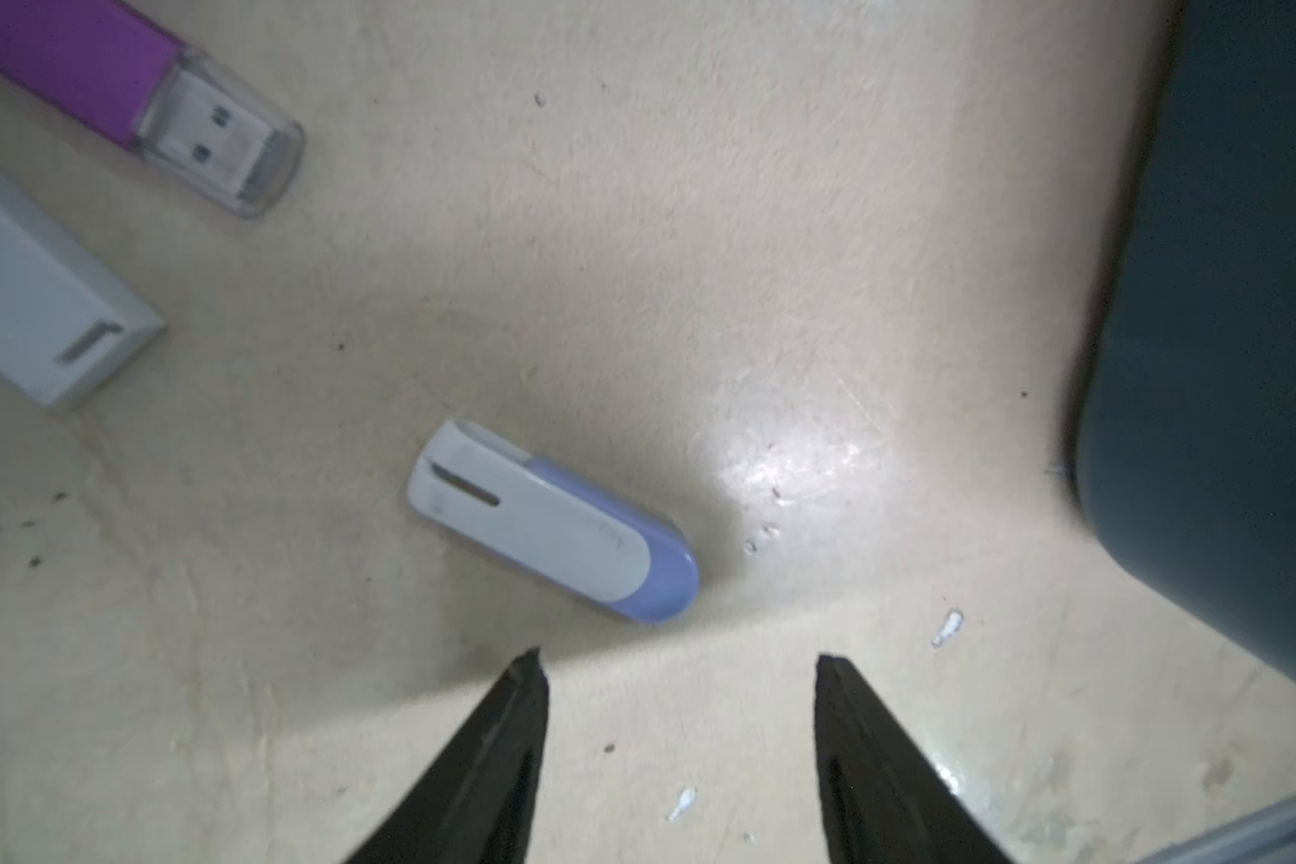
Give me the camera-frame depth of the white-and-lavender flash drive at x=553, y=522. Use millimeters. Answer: The distance between the lens and the white-and-lavender flash drive at x=553, y=522 is 99 mm.
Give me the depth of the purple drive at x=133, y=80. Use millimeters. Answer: The distance between the lens and the purple drive at x=133, y=80 is 73 mm.
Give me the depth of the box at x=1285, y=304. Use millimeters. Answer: The distance between the lens and the box at x=1285, y=304 is 85 mm.
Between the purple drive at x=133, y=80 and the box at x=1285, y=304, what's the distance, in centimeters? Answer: Going straight from the purple drive at x=133, y=80 to the box at x=1285, y=304 covers 18 cm.
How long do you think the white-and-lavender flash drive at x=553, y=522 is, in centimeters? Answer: Lengthwise, the white-and-lavender flash drive at x=553, y=522 comes in at around 6 cm.
